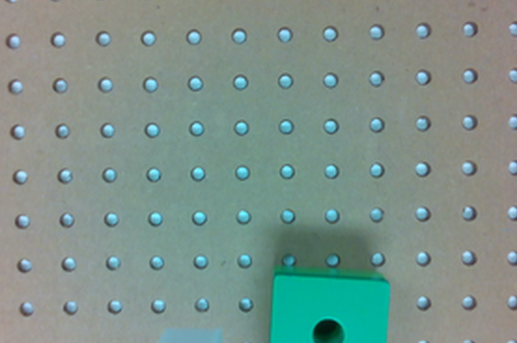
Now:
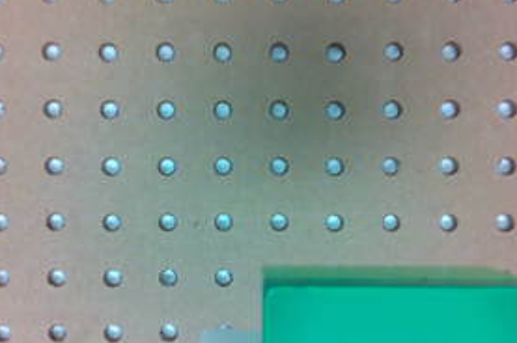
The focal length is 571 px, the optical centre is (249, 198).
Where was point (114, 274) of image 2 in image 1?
[159, 303]
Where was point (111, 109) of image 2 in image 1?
[154, 173]
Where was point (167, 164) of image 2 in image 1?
[199, 216]
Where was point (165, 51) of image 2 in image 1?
[196, 127]
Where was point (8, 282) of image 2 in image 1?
[76, 311]
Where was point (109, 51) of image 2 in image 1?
[152, 129]
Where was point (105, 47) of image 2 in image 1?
[149, 126]
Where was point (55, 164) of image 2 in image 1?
[111, 218]
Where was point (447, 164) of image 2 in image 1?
[421, 212]
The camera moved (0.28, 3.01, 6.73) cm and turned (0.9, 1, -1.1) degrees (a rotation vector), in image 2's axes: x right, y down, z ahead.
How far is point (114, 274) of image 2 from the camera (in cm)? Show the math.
Match in image 1: (159, 303)
Lens distortion: small
Without the rotation = (159, 303) rotated by (-0.9, -1, 1.1) degrees = (146, 311)
Disparity in y = 311 − 274 = 37 px
Pixels from centre = 311 − 198 = 113 px
Depth = (focal length × move down − pixels from centre × move ahead) / disparity = (571 × 3.01 − 113 × 6.73) / 37 = (1718.71 − 760.49) / 37 = 958.22 / 37 = 25.9 cm
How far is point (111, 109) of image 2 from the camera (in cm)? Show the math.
Match in image 1: (154, 173)
Lens distortion: small
Without the rotation = (154, 173) rotated by (-0.9, -1, 1.1) degrees = (144, 180)
Disparity in y = 180 − 109 = 71 px
Pixels from centre = 180 − 198 = -18 px
Depth = (focal length × move down − pixels from centre × move ahead) / disparity = (571 × 3.01 − (-18) × 6.73) / 71 = (1718.71 − (-121.14)) / 71 = 1839.85 / 71 = 25.9 cm
